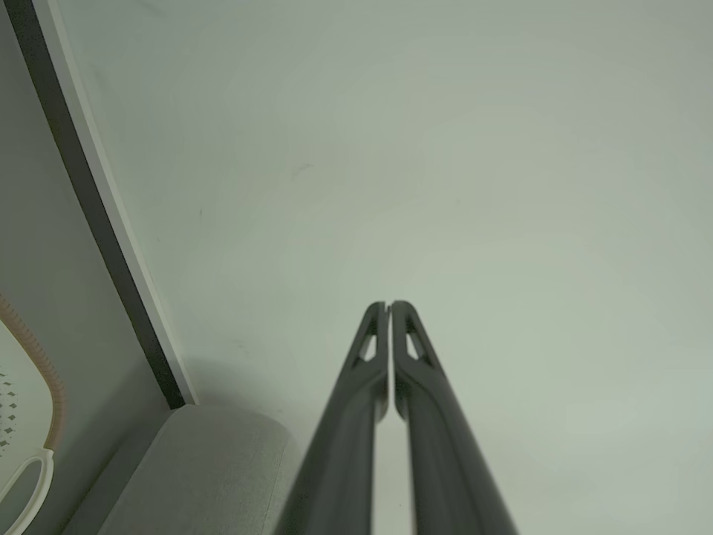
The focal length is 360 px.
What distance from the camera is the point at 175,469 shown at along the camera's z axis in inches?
22.76

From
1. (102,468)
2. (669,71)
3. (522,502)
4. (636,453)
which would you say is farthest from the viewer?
(522,502)

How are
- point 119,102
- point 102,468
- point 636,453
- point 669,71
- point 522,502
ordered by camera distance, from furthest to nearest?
1. point 522,502
2. point 636,453
3. point 102,468
4. point 119,102
5. point 669,71

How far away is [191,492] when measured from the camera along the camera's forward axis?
1.789ft

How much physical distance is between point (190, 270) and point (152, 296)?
0.099m

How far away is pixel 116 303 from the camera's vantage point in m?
0.695

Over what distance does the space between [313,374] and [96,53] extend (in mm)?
641

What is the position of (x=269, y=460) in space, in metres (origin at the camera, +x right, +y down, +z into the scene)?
(-0.151, 0.334, 0.618)

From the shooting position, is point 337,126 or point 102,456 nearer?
point 337,126

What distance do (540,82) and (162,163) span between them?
0.565 meters

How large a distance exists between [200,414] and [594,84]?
83.7cm

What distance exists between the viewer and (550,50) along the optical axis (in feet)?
1.518

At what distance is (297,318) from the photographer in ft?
2.319

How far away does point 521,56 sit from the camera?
46.9 cm

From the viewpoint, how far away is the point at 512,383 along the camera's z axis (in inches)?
29.42

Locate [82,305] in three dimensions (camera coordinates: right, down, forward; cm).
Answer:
(-45.9, 6.5, 62.3)

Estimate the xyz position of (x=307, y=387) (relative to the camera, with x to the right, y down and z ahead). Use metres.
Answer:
(-0.109, 0.266, 0.799)

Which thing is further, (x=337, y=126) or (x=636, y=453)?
(x=636, y=453)

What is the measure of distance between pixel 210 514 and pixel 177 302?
0.375 metres

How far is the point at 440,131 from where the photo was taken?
1.717ft

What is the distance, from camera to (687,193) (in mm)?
524

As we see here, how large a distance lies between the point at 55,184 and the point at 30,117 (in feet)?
0.314
